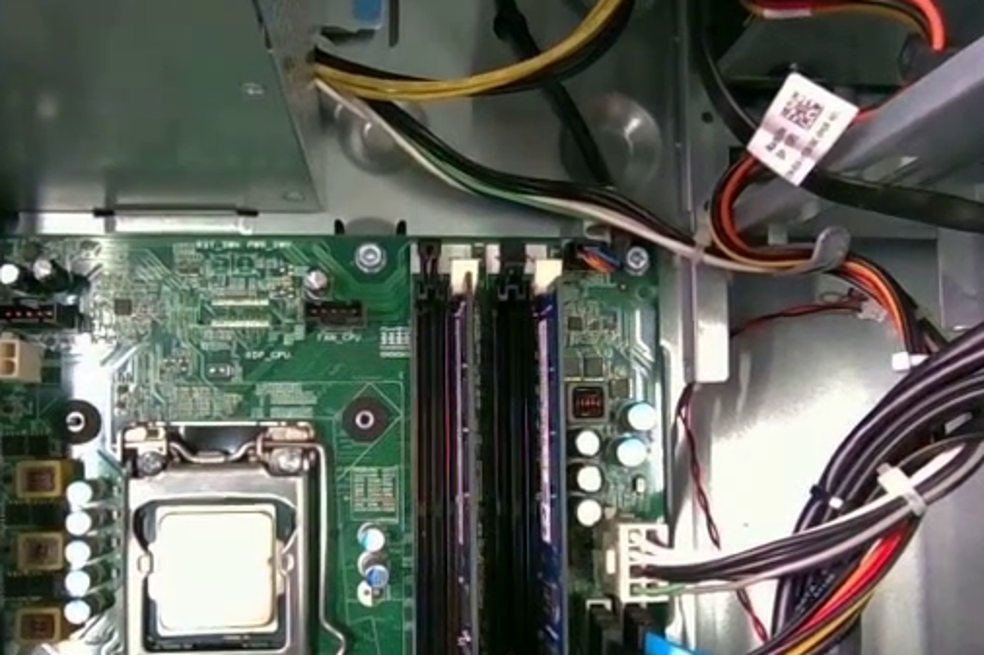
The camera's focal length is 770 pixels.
Q1. If the arm picks up the CPU socket at (218, 504) and sets it down on the barcode tag at (806, 117), is its sideways motion in the image leftward?
A1. No.

Q2. Leave the rightmost of the two items and take the other. Which one gets taken, the CPU socket at (218, 504) or the barcode tag at (806, 117)?
A2. The CPU socket.

Q3. Which of the CPU socket at (218, 504) or the barcode tag at (806, 117) would be the wrong answer to 'which is smaller in real life?'
A3. The CPU socket.

Q4. Holding which one near the lens would still let the robot see more of the scene, the CPU socket at (218, 504) or the barcode tag at (806, 117)?
A4. The barcode tag.

